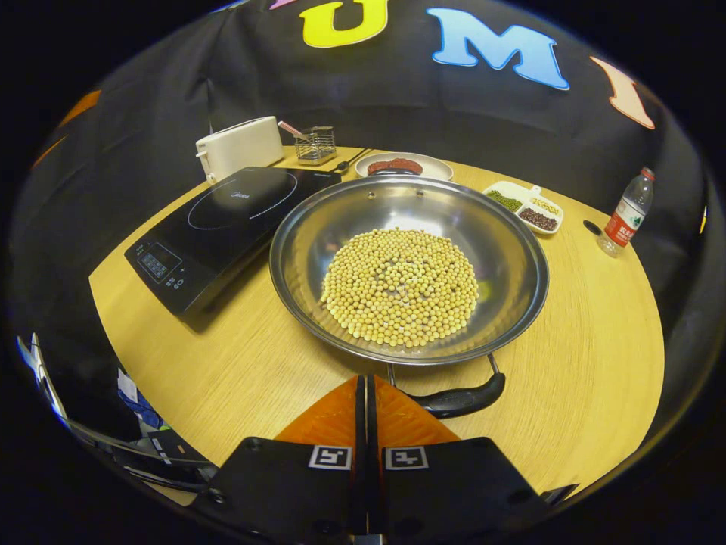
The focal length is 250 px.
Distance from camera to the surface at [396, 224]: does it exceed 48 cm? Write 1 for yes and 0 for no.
0
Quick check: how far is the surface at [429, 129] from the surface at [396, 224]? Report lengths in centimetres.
about 47.0 cm
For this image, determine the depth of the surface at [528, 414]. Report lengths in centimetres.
about 14.7 cm
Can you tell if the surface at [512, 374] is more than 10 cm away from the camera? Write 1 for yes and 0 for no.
1
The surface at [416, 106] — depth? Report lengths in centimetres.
about 50.6 cm
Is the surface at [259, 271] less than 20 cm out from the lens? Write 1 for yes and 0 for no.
0
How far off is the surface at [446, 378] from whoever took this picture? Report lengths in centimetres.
about 18.9 cm
